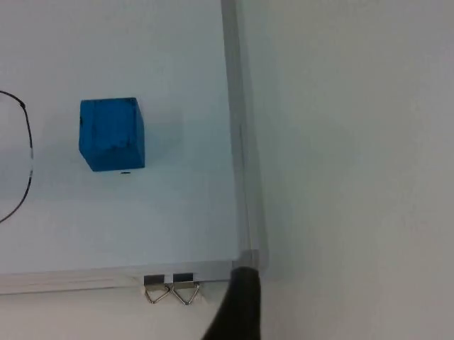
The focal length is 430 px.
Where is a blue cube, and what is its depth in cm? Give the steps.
Location: (111, 134)
Opposite edges: (109, 98), (113, 170)
Span in the image = √((113 - 109)² + (170 - 98)²) = 72 px
True span ≈ 6.6 cm
Depth = focal length · true span / span in the image = 430 · 6.6 / 72 = 39.4 cm
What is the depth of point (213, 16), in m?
0.473
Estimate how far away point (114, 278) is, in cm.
37.1
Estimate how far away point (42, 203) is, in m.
0.394
